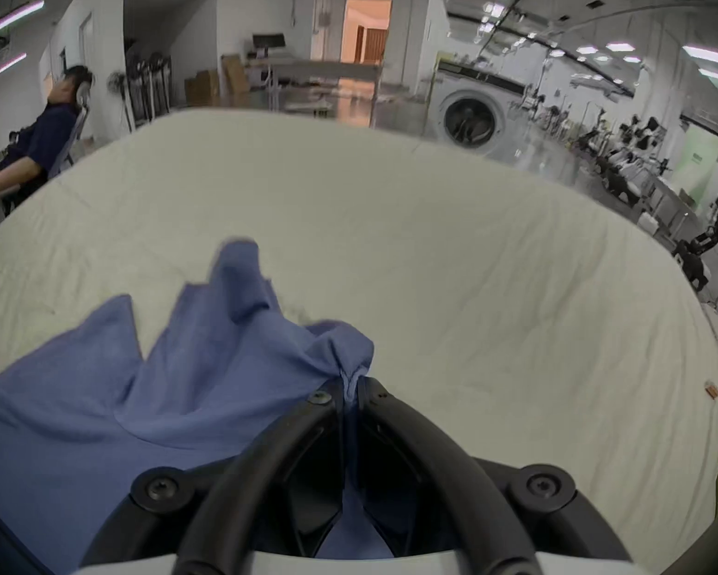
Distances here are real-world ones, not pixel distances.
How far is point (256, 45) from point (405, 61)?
3280 mm

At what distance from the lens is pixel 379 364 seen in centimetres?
19.7

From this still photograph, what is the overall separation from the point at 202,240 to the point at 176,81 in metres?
6.437

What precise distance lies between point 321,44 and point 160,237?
693.4 centimetres

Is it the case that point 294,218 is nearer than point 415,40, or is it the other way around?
point 294,218

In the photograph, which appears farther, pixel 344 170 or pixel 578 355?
pixel 344 170

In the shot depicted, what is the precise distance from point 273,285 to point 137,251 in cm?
19.6

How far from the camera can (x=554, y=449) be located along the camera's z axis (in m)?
0.151

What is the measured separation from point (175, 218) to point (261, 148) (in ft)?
0.823

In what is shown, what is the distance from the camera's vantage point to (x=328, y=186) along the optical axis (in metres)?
0.365

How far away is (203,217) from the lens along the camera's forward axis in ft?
0.962

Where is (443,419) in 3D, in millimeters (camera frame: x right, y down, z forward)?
(61, 97, 173)

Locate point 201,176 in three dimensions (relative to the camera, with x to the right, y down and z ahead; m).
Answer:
(-0.266, -0.182, 0.365)

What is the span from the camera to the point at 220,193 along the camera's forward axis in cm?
33.3

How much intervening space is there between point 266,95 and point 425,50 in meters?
3.740

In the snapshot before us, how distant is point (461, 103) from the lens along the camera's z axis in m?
1.345

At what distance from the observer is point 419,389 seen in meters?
0.187

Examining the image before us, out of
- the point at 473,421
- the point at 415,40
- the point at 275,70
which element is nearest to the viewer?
the point at 473,421

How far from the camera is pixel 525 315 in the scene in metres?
0.239

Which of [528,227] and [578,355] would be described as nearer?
[578,355]

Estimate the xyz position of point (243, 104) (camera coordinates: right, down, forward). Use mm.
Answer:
(-1818, -2813, 3173)

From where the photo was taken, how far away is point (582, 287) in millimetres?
274

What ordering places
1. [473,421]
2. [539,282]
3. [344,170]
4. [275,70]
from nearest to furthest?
[473,421]
[539,282]
[344,170]
[275,70]
